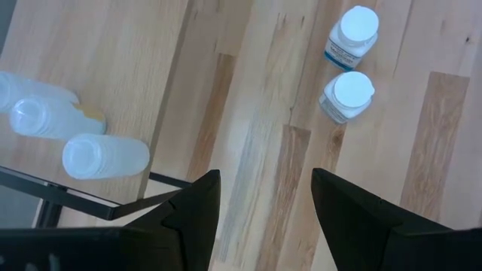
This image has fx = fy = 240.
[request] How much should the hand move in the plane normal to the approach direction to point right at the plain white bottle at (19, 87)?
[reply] 185 mm left and 28 mm up
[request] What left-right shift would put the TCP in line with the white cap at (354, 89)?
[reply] 107 mm right
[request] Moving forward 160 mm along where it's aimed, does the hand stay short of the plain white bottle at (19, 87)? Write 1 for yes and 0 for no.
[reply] 0
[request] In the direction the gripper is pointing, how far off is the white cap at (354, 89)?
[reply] 164 mm
